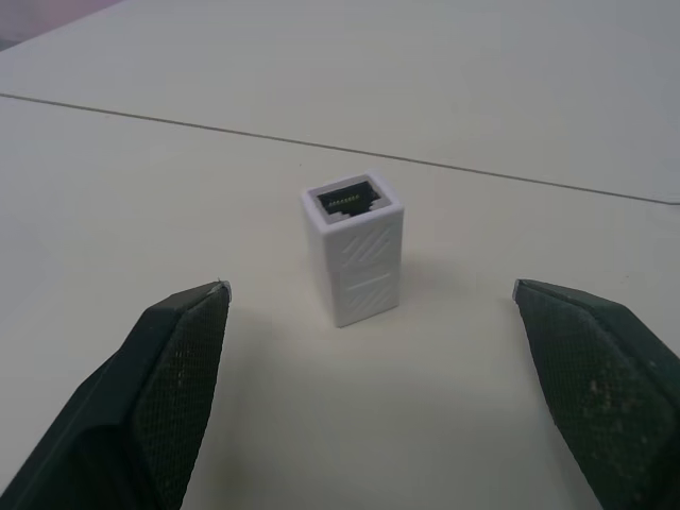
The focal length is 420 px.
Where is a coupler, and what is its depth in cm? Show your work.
Location: (355, 249)
Edges: (322, 258), (401, 237)
Apparent span = sqrt((401 - 322)**2 + (258 - 237)**2) = 82 px
True span ~ 1.9 cm
Depth = focal length * true span / apparent span = 420 * 1.9 / 82 = 9.7 cm
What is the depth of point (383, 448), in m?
0.090
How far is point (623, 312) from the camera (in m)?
0.070
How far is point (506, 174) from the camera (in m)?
0.160
